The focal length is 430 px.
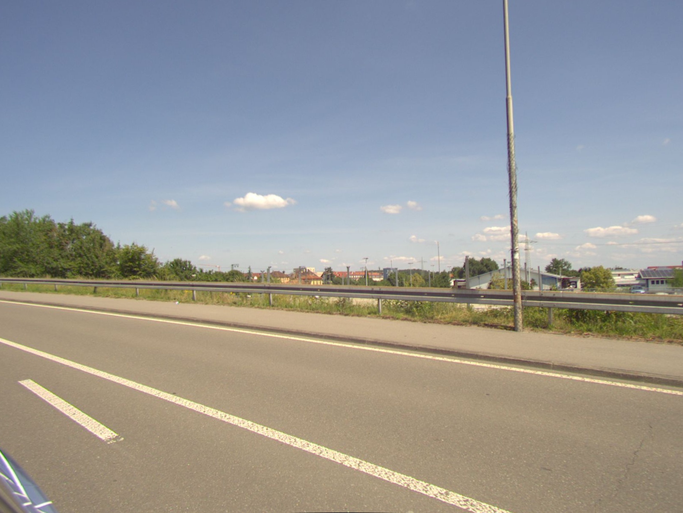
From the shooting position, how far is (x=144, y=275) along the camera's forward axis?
73.4 feet

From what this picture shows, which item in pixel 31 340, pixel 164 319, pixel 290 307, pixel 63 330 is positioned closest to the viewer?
pixel 31 340

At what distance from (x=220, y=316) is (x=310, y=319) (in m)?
2.63

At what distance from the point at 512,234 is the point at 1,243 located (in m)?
37.2

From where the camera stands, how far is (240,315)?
1180 cm

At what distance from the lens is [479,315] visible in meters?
9.51

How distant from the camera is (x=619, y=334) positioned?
7445 millimetres

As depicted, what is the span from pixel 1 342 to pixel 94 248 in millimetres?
21313

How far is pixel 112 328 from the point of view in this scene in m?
10.3

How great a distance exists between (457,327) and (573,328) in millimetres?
2162

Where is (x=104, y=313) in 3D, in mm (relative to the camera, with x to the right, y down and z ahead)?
(-7468, 1746, 13548)

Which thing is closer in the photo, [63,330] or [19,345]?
[19,345]

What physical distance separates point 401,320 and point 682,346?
16.8 feet

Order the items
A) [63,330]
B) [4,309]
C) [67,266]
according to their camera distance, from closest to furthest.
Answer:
[63,330], [4,309], [67,266]

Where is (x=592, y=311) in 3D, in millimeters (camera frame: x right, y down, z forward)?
(4863, 1035, 8176)

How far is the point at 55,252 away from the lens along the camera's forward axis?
31.4 meters

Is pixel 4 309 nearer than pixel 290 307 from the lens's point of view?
No

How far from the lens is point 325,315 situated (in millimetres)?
11293

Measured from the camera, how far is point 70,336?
30.3 feet

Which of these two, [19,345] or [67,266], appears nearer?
[19,345]

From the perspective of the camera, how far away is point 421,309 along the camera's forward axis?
10970 mm

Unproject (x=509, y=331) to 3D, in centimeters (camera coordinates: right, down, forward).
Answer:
(327, 141, 822)

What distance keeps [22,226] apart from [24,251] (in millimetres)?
1829
